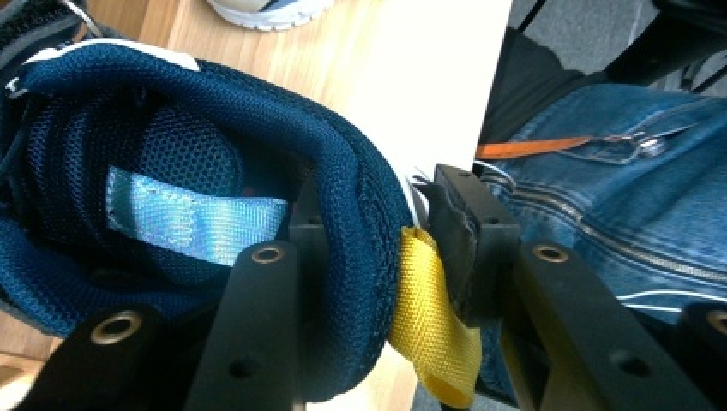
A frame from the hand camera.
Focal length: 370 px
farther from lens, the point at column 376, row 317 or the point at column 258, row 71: point at column 258, row 71
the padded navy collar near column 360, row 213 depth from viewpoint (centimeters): 8.7
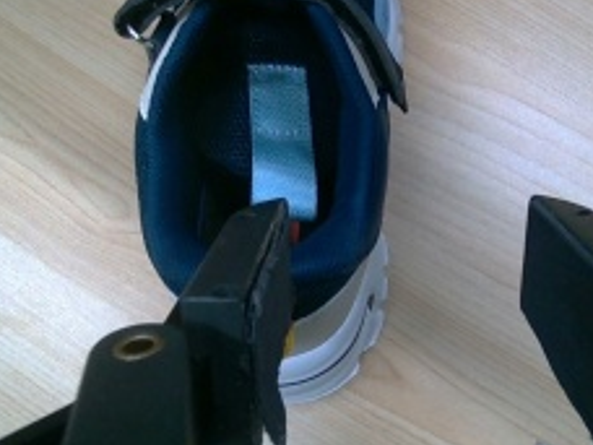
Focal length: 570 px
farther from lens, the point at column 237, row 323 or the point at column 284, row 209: point at column 284, row 209
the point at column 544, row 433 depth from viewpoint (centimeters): 21.5
